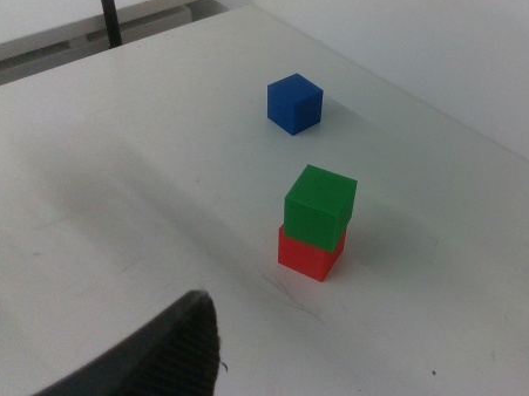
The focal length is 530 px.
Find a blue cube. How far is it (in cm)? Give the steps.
Location: (296, 95)
Endpoints: (294, 74), (294, 134)
Size in pixels = 134 - 74 = 60 px
True size: about 7.8 cm
Depth = focal length * true size / size in pixels = 530 * 7.8 / 60 = 68.9 cm
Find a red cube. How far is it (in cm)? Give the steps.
Location: (303, 257)
Endpoints: (278, 251), (338, 256)
Size in pixels = sqrt((338 - 278)^2 + (256 - 251)^2) = 60 px
True size: about 6.0 cm
Depth = focal length * true size / size in pixels = 530 * 6.0 / 60 = 53.0 cm
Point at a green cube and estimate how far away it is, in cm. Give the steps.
Location: (319, 200)
Endpoints: (305, 243), (329, 172)
Size in pixels = sqrt((329 - 305)^2 + (243 - 172)^2) = 75 px
True size: about 6.9 cm
Depth = focal length * true size / size in pixels = 530 * 6.9 / 75 = 48.8 cm
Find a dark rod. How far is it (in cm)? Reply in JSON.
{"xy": [108, 1], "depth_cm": 82.7}
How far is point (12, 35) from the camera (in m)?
0.771
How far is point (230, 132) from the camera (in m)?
0.670
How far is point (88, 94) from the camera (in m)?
0.693
